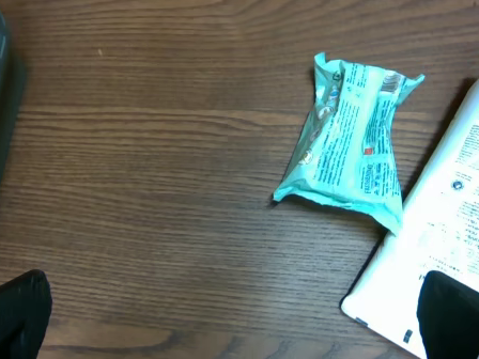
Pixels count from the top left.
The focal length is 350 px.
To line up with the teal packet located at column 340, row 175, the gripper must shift right.
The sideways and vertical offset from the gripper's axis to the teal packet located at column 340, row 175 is 2.8 inches right and 1.1 inches down.
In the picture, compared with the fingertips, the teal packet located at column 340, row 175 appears higher.
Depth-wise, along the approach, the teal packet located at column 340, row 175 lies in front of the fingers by 4.9 inches.
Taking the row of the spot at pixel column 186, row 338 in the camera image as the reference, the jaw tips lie above it.
